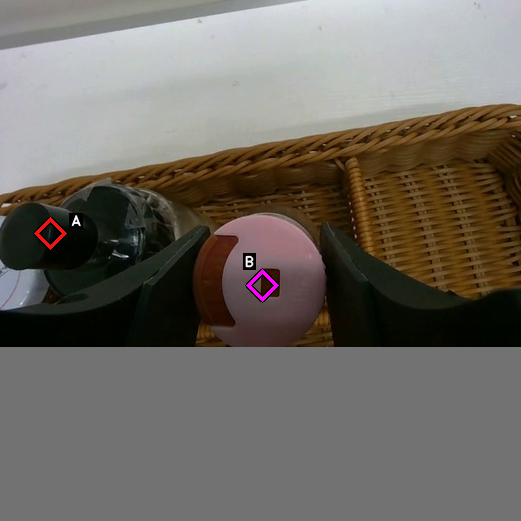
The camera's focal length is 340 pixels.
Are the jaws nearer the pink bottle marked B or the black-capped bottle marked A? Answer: the pink bottle
